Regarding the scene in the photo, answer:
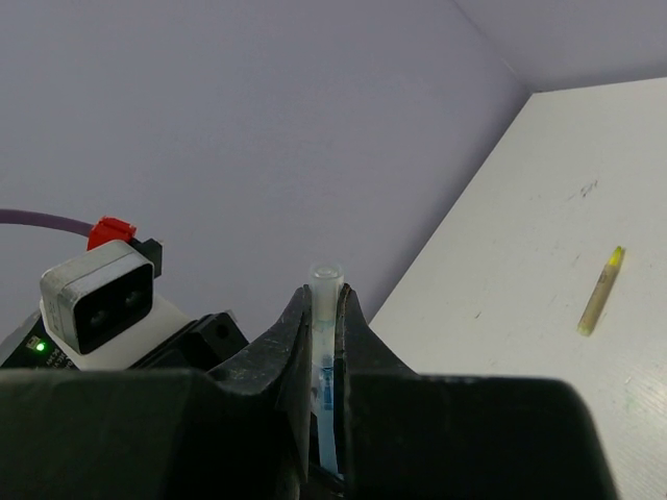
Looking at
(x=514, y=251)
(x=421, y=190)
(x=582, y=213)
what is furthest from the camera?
(x=421, y=190)

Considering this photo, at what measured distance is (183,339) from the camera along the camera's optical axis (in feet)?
0.707

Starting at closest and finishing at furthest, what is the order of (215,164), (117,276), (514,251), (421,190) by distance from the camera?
(117,276), (514,251), (215,164), (421,190)

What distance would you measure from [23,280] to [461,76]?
0.794m

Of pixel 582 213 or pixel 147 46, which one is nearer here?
pixel 582 213

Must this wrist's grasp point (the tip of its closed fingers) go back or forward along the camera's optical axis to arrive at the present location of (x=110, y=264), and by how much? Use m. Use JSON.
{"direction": "forward", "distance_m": 0.041}

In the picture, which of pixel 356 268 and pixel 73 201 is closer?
pixel 73 201

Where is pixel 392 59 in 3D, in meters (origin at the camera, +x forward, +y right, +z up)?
(0.700, 0.087, 0.322)

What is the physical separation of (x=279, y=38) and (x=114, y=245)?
0.550 metres

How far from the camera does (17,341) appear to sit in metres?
0.224

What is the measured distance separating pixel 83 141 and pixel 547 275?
66.7 centimetres

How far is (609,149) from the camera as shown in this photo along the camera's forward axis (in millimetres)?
532

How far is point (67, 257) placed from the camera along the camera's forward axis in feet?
2.021

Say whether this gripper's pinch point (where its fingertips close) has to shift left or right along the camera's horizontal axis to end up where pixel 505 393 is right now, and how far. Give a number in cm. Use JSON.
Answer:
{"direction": "right", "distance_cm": 1.9}

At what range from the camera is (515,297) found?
529mm

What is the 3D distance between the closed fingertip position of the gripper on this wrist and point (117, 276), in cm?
10.5

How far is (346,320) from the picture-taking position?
11.0 cm

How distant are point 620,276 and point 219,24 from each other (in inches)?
24.75

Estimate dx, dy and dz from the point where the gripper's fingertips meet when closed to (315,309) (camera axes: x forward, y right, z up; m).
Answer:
(-0.022, -0.003, -0.001)

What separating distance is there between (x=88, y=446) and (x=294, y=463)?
47 millimetres

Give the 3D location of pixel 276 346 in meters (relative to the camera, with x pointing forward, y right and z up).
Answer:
(0.091, -0.014, -0.022)

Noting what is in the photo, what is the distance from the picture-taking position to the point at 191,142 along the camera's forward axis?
63.7 cm

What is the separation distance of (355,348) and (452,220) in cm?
68.4

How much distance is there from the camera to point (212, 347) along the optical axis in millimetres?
213

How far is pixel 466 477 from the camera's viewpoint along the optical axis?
2.9 centimetres

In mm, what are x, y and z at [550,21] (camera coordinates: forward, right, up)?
(591, 305, 330)

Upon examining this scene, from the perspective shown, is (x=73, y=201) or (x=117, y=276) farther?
(x=73, y=201)
